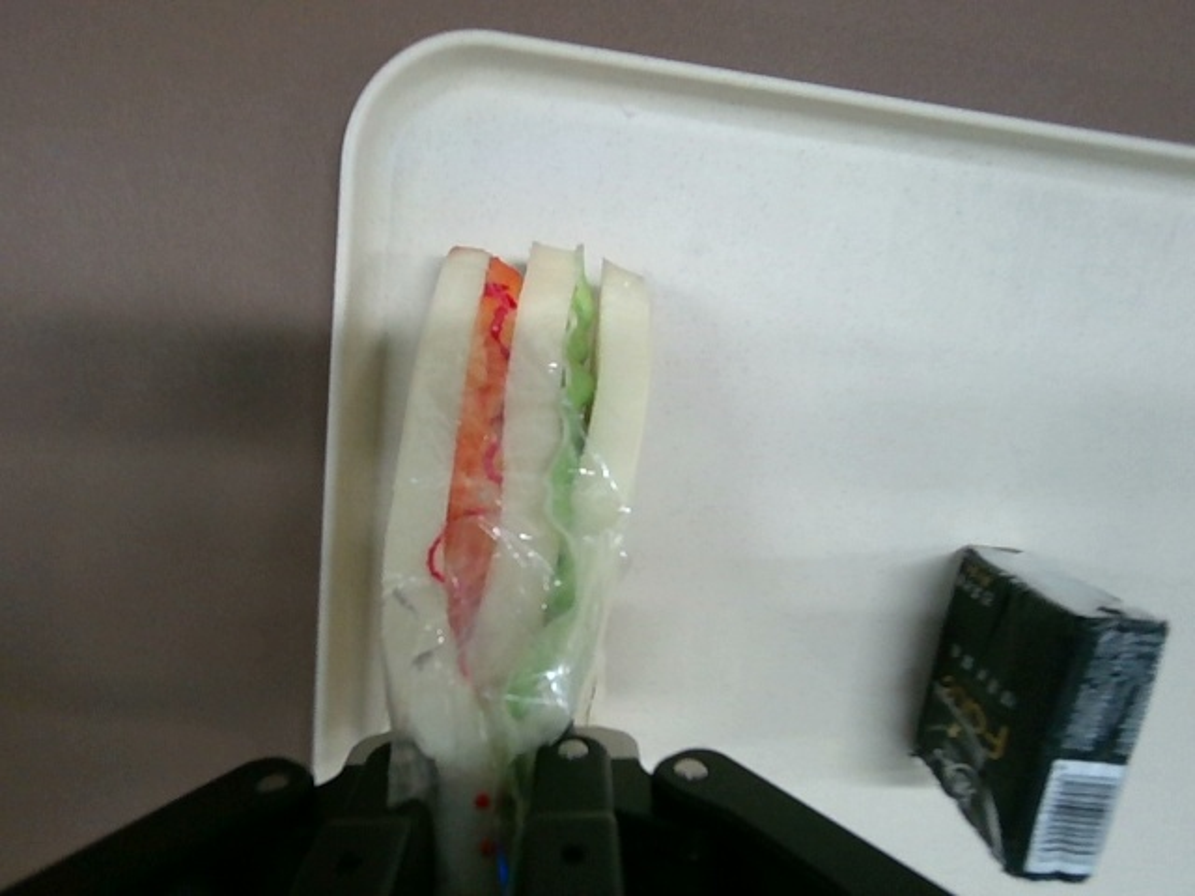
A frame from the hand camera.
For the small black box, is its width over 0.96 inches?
yes
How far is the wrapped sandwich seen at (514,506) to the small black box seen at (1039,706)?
6.0 inches
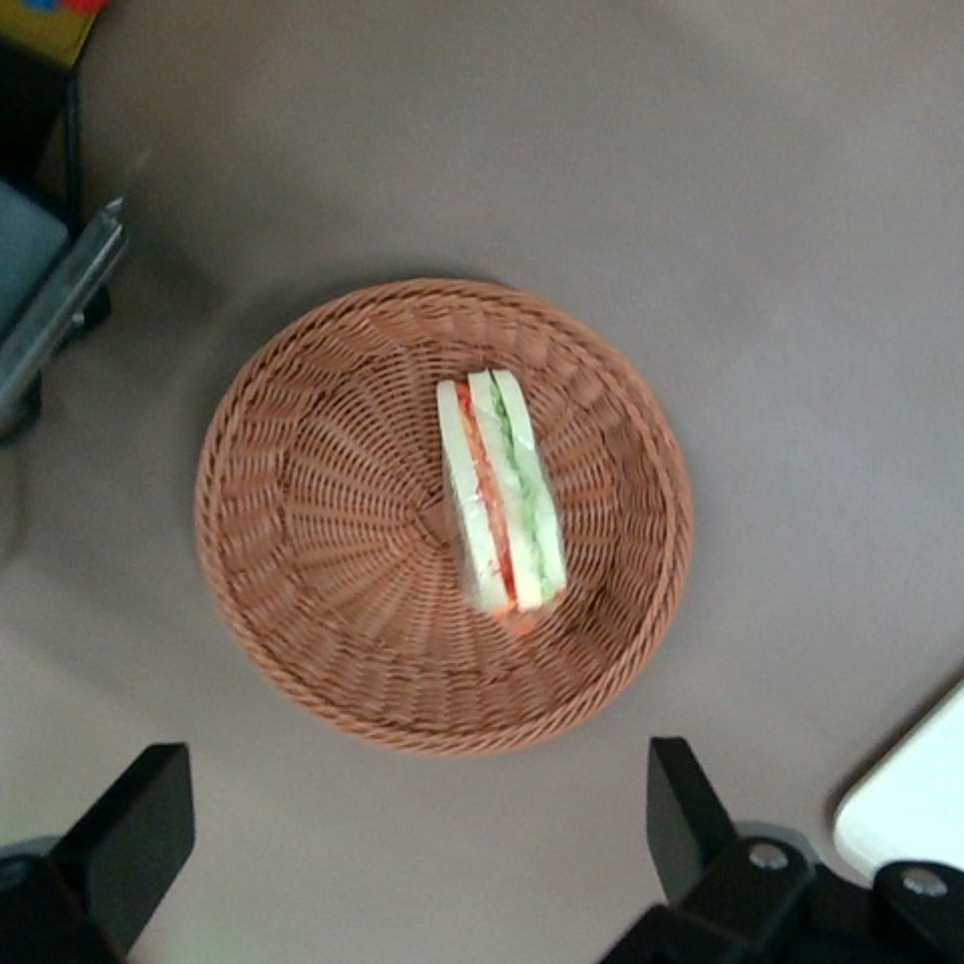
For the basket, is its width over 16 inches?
no
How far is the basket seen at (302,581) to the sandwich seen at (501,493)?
7.1 inches
